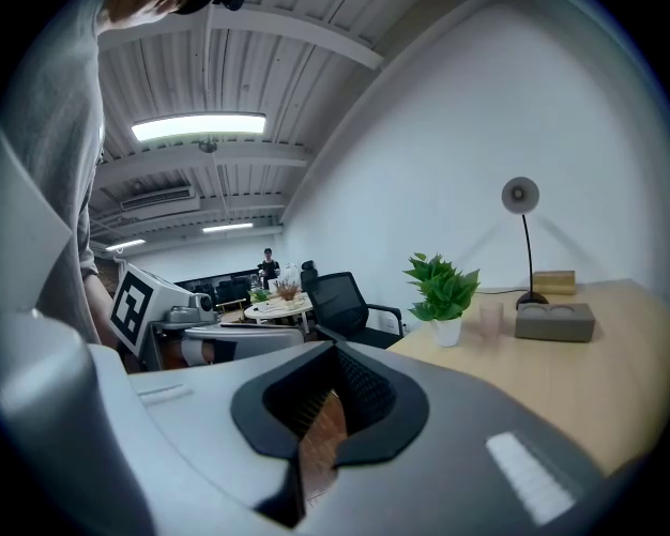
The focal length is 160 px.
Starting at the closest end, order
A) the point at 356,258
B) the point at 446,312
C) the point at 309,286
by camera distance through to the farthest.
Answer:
the point at 446,312 → the point at 309,286 → the point at 356,258

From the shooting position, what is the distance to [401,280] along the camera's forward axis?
4.210 ft

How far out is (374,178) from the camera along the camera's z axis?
50.93 inches

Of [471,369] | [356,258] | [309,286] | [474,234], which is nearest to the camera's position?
[471,369]

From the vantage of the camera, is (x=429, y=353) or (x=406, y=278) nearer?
(x=429, y=353)

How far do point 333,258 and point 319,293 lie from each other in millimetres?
1090

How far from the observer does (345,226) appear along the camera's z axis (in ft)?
5.96

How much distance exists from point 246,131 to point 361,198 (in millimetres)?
1222

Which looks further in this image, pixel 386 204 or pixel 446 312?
pixel 386 204

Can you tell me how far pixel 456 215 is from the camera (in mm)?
811

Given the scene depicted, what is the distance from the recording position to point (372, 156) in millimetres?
1234

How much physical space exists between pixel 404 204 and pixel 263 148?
195.7cm

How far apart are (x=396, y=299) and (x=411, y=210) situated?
0.76 meters

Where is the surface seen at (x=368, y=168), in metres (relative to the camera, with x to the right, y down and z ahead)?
(0.307, -0.909, 1.315)

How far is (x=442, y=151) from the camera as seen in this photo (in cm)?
75.6

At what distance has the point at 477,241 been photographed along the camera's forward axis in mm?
732

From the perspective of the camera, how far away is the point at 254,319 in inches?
47.20

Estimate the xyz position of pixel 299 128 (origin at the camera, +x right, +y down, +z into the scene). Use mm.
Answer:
(-470, -1813, 1684)

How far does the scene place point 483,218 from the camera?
679mm

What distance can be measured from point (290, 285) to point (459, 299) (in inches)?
41.32

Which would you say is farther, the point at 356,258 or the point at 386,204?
the point at 356,258

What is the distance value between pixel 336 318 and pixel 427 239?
2.817ft

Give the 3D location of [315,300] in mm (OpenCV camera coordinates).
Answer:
(-138, 224, 1104)
